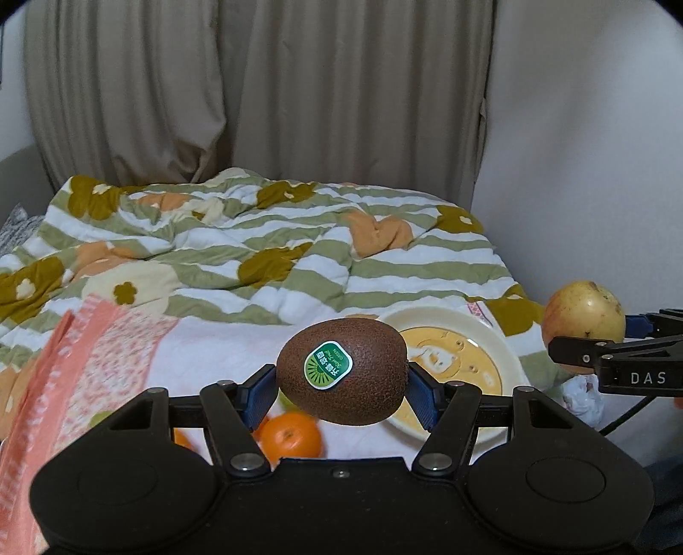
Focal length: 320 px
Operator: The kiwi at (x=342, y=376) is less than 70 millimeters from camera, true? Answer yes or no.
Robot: No.
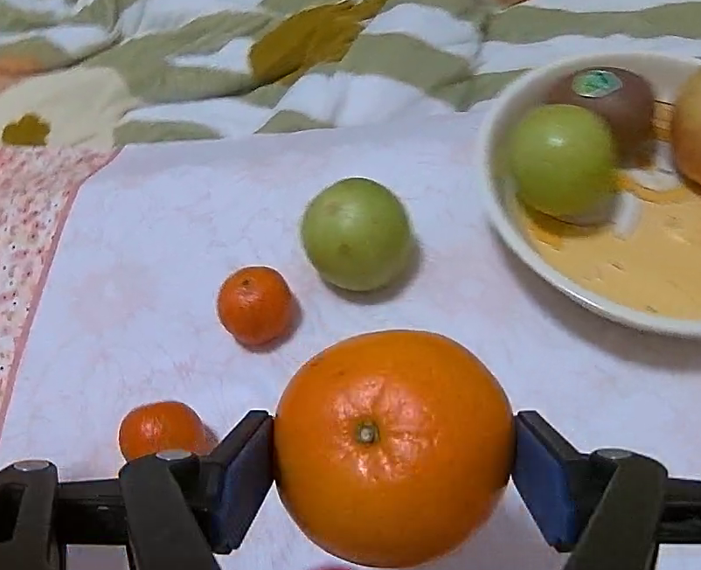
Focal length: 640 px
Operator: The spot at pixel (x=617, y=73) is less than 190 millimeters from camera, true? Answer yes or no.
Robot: No.
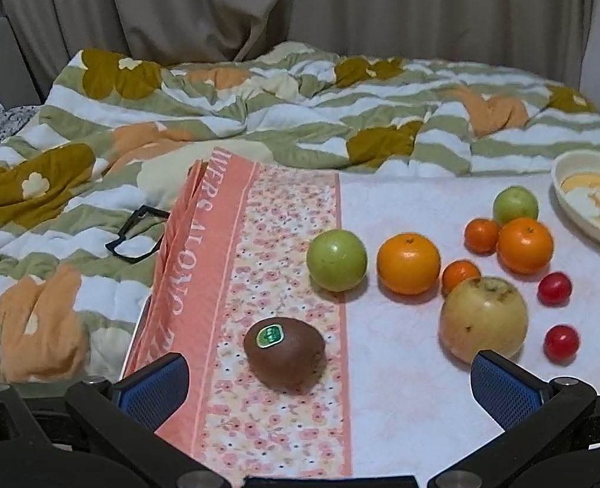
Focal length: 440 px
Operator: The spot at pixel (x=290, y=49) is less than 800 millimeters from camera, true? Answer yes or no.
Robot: No.
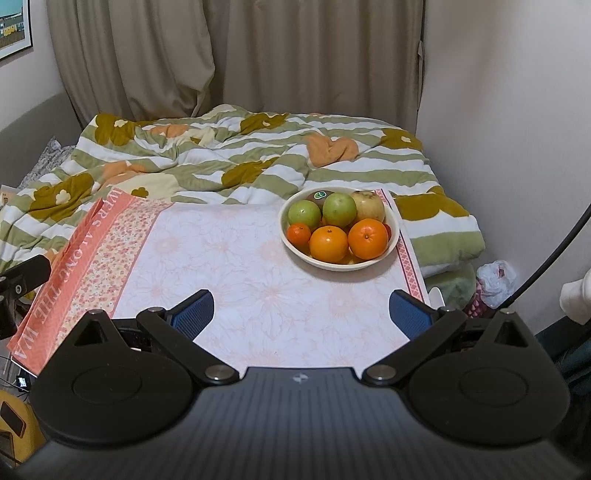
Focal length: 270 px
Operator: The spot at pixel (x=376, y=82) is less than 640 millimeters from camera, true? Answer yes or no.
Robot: No.
